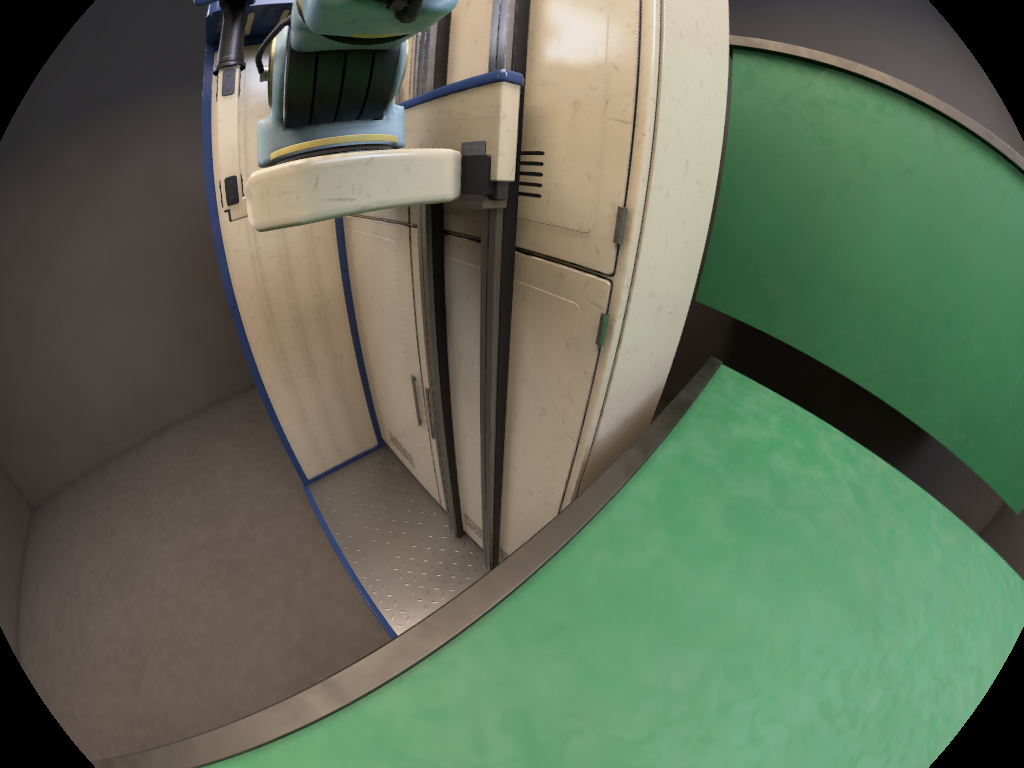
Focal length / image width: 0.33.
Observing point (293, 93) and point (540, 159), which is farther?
point (540, 159)

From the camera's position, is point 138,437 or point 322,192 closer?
point 322,192

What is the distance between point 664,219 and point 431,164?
0.713 feet

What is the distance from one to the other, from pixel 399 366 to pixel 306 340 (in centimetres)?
30.5

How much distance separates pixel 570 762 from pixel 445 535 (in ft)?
2.72

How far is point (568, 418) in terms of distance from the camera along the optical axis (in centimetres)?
39.5

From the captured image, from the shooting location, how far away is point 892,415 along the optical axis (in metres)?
0.79

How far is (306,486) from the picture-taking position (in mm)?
960

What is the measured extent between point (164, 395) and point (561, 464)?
2.10 meters

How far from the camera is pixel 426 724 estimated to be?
0.13 m

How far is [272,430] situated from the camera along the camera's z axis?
1.36 metres

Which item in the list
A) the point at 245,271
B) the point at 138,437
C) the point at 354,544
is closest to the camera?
the point at 245,271

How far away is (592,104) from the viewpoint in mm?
215

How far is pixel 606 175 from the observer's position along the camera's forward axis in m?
0.24

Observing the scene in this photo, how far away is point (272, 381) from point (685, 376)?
1.73 meters

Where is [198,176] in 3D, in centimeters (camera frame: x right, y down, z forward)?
(-146.7, -97.1, 89.4)

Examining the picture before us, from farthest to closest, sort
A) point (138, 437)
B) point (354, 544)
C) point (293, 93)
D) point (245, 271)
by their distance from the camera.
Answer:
1. point (138, 437)
2. point (354, 544)
3. point (245, 271)
4. point (293, 93)

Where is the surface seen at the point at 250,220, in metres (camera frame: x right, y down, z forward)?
(-0.245, -0.153, 0.228)

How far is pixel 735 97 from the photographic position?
1.475 ft

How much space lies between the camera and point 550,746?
0.12 meters

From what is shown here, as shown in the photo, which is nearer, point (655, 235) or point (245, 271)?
point (655, 235)

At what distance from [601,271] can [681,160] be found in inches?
5.82

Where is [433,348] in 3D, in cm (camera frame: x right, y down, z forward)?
(-12.2, -5.5, 52.0)
